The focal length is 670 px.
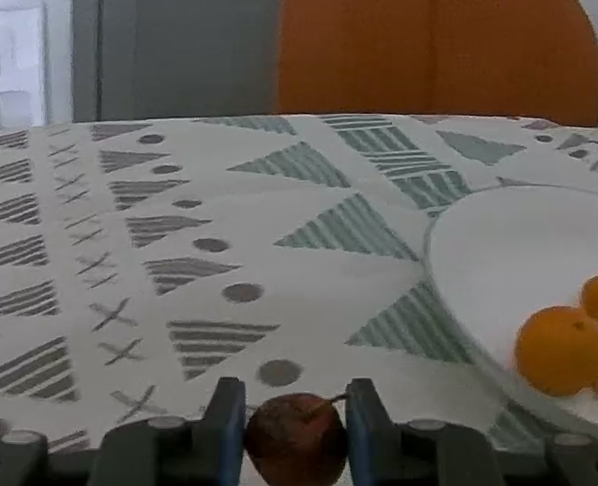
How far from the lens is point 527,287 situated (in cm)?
34.7

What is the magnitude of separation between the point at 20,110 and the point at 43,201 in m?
1.34

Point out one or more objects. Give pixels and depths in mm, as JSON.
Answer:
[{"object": "small dark red fruit", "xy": [295, 443], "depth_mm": 130}, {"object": "orange chair", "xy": [441, 15], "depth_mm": 811}, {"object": "white plate", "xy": [540, 221], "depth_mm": 374}]

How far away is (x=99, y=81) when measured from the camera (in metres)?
1.62

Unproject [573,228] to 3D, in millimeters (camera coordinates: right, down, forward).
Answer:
(164, -9, 377)

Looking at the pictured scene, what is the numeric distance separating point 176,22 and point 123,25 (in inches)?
5.30

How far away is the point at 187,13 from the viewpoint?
1.60 metres

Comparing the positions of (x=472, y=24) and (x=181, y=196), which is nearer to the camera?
(x=181, y=196)

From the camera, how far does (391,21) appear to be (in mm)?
766

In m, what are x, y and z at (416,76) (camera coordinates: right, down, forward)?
(0.146, -0.207, 0.808)

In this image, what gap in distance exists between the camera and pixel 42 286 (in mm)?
307

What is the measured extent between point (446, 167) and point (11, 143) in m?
0.31

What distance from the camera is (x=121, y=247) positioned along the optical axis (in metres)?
0.34

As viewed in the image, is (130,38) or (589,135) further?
(130,38)

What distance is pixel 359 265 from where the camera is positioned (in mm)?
358

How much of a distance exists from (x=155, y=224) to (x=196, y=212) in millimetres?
27

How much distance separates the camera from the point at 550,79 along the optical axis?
82.5 cm

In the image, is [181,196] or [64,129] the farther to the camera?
[64,129]
